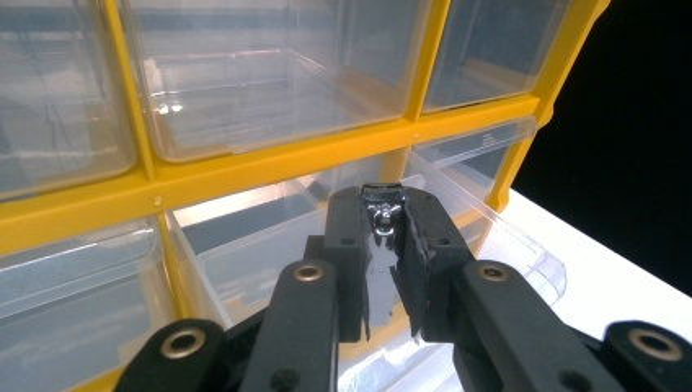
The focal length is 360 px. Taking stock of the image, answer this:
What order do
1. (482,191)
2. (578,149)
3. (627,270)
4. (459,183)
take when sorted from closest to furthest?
(459,183), (482,191), (627,270), (578,149)

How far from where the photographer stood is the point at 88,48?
9.0cm

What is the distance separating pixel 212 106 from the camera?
4.61 inches

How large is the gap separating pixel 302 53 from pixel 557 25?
0.576 ft

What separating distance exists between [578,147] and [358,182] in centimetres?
107.1

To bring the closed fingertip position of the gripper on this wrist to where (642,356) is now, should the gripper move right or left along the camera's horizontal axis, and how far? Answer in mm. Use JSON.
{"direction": "right", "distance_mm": 36}

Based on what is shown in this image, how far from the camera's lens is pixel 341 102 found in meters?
0.15

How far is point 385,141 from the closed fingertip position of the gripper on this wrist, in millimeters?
67

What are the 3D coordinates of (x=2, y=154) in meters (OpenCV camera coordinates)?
(-0.090, -0.011, 0.092)

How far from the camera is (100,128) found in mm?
101

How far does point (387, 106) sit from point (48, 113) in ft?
0.41

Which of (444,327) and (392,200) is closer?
(444,327)

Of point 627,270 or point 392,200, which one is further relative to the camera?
point 627,270

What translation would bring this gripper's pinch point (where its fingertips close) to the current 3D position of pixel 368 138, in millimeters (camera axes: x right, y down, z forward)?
(0, -34, 48)

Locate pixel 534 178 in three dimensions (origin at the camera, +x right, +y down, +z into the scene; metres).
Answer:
(0.621, -0.058, 1.163)

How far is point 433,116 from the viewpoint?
18.9 cm

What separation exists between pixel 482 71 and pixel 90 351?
23.0 centimetres

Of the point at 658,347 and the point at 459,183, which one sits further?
the point at 459,183

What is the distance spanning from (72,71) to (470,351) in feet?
0.39

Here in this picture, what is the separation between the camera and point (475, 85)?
0.20 metres

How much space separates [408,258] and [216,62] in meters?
0.08

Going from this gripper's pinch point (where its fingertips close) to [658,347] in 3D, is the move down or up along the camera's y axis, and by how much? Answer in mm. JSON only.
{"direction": "down", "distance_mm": 17}

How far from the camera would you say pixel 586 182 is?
99.9cm

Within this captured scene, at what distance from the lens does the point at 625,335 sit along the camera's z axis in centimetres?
5.8

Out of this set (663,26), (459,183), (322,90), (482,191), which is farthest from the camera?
(663,26)

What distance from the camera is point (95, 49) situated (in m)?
0.09

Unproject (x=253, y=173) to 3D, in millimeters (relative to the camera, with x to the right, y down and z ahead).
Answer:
(-35, -8, 133)
